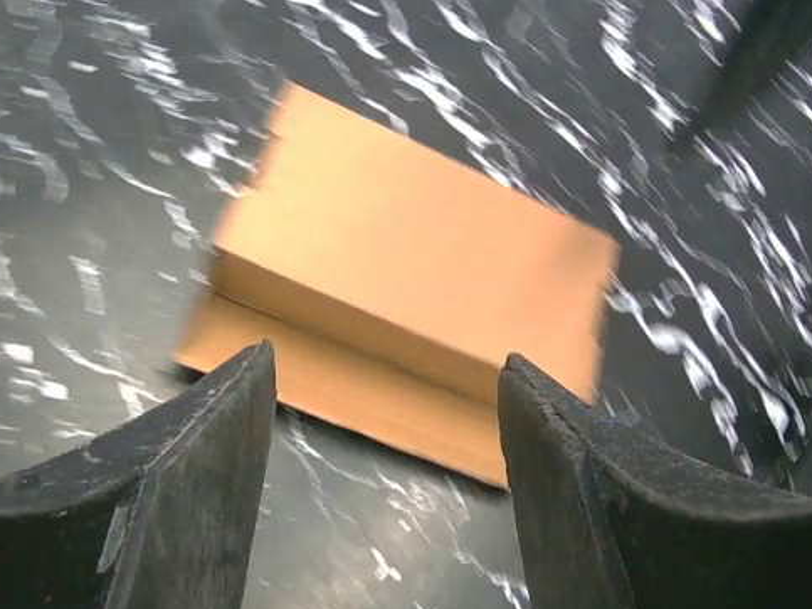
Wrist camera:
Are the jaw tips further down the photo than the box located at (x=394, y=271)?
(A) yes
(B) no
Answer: (A)
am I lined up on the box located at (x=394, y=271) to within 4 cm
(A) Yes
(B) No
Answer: (B)
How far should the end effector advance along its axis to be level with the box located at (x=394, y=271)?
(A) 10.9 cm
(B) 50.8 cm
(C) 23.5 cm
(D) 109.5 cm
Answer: (A)
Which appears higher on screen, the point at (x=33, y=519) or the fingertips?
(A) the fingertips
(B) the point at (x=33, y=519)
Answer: (A)
